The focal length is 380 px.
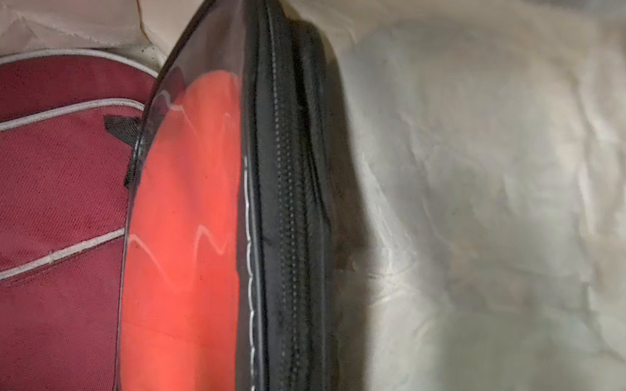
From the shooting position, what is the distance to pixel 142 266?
178 mm

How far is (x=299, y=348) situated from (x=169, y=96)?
0.407ft

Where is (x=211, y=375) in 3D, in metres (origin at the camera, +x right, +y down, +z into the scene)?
(-0.034, 0.055, 0.118)

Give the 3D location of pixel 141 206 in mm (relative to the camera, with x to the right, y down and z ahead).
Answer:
(-90, 6, 190)

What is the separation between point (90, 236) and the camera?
21.5 cm

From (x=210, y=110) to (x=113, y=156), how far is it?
0.132 m

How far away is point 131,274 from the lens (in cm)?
19.0

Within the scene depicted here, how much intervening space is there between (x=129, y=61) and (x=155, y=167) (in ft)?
0.334

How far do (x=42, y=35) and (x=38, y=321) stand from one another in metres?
0.157

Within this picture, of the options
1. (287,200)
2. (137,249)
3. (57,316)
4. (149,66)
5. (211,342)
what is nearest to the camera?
(287,200)

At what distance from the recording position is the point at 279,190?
3.59 inches

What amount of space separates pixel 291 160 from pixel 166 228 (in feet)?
0.297

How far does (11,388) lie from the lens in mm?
203

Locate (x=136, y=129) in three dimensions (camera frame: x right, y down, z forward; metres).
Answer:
(-0.111, -0.038, 0.230)

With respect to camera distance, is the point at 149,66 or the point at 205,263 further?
the point at 149,66

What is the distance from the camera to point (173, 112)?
0.535ft

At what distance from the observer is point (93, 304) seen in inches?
8.39

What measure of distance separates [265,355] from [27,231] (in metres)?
0.195

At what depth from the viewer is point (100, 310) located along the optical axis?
0.701 feet

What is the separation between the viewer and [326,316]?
0.314 feet

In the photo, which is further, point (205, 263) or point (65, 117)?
point (65, 117)

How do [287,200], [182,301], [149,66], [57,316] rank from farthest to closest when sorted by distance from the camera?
[149,66] > [57,316] > [182,301] > [287,200]
